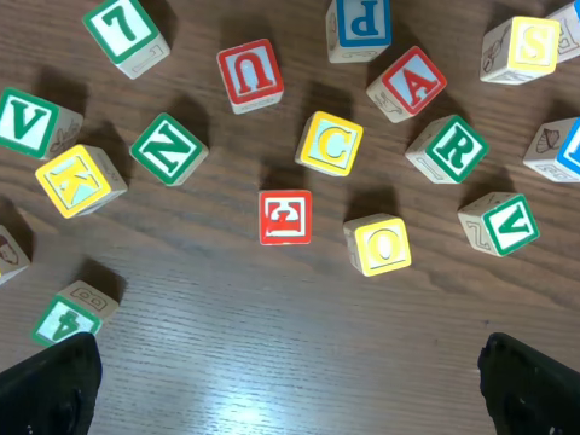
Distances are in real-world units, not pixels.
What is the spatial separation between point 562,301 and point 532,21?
0.619 feet

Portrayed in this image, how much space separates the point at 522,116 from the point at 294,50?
158 millimetres

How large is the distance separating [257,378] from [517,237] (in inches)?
7.38

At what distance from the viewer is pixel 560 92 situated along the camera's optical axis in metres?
0.263

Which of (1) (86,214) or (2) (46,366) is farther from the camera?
(1) (86,214)

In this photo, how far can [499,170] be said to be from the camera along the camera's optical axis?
0.264 m

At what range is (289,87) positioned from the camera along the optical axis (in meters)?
0.245

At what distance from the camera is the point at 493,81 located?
25.7 centimetres

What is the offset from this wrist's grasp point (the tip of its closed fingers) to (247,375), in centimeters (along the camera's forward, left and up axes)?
(16.5, 2.7, -7.1)

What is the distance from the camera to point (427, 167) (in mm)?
242

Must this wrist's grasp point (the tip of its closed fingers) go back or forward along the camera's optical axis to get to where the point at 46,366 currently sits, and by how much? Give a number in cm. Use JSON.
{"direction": "back", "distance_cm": 1.7}

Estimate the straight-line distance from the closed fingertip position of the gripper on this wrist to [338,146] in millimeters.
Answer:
149

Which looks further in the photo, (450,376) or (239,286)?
(450,376)

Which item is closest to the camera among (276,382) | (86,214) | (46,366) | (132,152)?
(46,366)

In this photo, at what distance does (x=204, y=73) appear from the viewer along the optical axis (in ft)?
0.785

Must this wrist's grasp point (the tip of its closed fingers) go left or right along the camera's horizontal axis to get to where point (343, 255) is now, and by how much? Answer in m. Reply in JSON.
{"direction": "right", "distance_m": 0.037}

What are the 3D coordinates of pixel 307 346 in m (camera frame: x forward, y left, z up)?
(0.262, -0.012, -0.086)

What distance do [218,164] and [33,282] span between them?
0.447 ft

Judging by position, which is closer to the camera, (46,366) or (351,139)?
(46,366)

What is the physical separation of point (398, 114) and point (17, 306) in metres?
0.263

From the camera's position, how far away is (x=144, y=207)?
243 mm

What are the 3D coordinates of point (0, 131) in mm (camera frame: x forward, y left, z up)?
(203, 152, 45)

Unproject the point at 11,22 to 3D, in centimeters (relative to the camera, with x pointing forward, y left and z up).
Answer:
(22.6, 16.3, 11.4)

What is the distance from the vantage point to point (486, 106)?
25.9cm

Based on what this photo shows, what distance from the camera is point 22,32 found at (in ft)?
0.745

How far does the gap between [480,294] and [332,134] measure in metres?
0.155

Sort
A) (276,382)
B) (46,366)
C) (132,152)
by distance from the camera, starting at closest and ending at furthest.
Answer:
(46,366)
(132,152)
(276,382)
